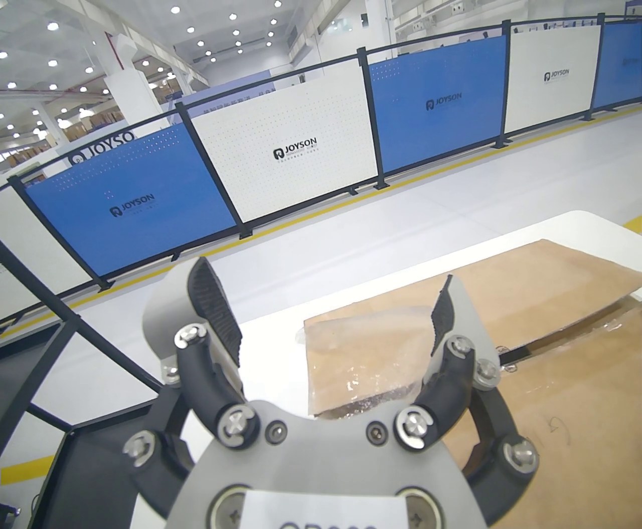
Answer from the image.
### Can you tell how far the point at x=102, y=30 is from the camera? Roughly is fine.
2.9 m

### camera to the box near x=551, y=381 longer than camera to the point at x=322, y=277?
no

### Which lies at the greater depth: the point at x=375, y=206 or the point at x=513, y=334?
the point at x=375, y=206

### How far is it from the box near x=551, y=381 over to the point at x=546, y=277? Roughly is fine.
0.1 m

